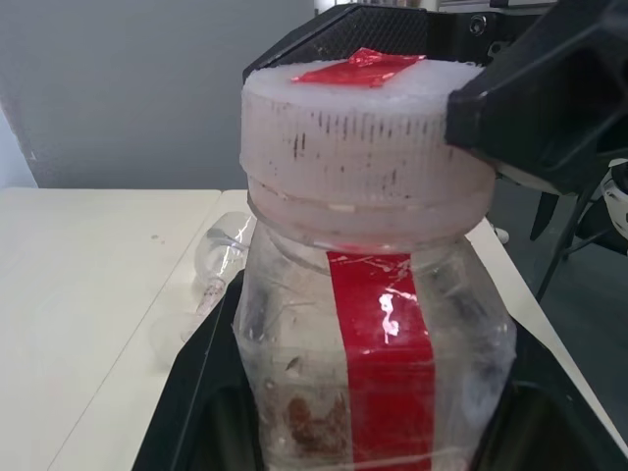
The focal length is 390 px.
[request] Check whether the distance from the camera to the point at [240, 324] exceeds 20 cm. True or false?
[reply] false
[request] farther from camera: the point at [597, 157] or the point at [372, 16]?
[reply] the point at [372, 16]
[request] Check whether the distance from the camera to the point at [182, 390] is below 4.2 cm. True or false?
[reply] false
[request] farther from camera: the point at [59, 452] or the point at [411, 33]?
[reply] the point at [59, 452]
